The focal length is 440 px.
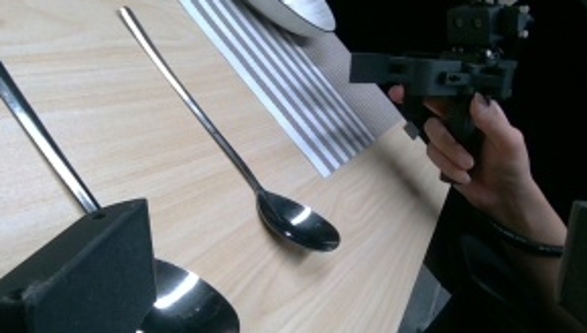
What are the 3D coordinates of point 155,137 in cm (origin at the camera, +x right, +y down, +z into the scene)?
(-6.7, -1.4, 21.9)

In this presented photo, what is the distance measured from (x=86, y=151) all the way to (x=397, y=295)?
0.667 feet

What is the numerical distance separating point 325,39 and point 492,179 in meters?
0.265

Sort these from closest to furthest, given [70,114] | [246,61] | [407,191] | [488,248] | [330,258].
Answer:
[70,114] → [330,258] → [246,61] → [407,191] → [488,248]

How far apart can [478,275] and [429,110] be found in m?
0.178

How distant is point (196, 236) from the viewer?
19.6cm

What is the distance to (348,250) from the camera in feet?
0.907

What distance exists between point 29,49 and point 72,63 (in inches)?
0.69

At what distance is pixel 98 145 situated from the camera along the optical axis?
0.625 ft

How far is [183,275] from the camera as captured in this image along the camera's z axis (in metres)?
0.164

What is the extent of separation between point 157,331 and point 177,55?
0.604 ft

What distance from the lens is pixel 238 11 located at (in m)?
0.396

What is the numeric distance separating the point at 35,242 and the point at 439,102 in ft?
1.038

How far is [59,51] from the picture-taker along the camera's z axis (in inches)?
8.28

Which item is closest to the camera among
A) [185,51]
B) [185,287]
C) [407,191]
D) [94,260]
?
[94,260]

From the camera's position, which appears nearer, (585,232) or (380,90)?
(585,232)

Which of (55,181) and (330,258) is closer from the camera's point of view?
(55,181)

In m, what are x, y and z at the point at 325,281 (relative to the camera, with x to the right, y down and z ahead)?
(0.018, 0.064, 0.241)

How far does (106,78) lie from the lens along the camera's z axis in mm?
221

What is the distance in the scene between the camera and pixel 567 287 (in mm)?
77

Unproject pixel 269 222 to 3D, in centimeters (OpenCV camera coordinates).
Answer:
(-1.2, 2.9, 23.1)

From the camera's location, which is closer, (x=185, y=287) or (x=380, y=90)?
(x=185, y=287)

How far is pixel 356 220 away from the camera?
309 millimetres
